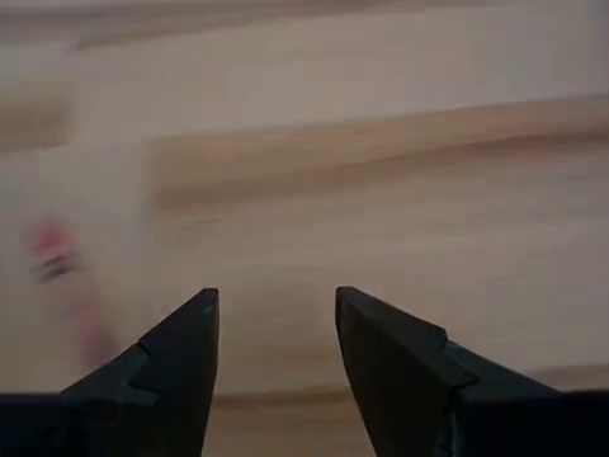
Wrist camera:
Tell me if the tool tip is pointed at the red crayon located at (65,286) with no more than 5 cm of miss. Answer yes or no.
No
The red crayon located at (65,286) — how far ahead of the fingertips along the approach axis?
3.3 cm
